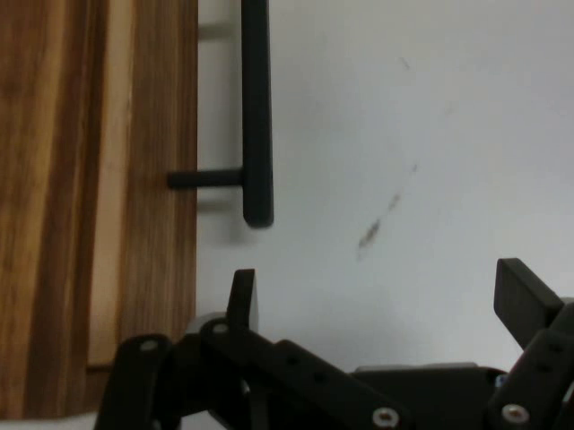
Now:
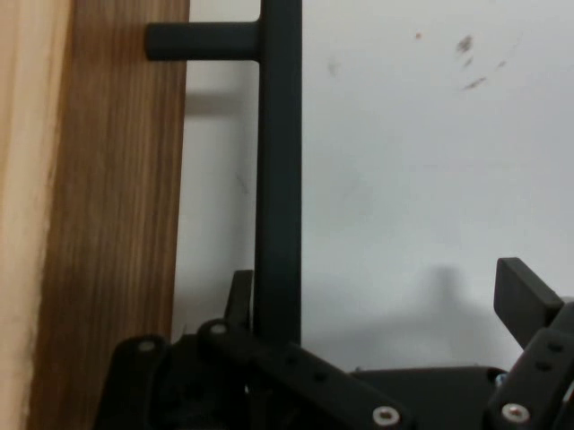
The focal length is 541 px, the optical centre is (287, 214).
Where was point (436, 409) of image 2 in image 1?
on the gripper
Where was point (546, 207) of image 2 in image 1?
out of view
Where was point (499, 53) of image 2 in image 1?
out of view
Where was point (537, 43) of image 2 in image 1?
out of view
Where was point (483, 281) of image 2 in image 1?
out of view
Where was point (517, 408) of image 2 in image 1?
on the gripper
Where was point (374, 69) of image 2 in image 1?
out of view
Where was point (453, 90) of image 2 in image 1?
out of view
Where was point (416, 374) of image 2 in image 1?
on the gripper
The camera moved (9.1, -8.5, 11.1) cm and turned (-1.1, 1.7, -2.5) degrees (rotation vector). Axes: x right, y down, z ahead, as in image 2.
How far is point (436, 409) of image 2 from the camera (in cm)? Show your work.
Match in image 1: it moves with the camera, so can't triangulate
Estimated depth ~ 10.5 cm
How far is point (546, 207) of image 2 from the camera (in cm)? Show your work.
Match in image 1: out of view, so can't triangulate
Estimated depth ~ 22.9 cm
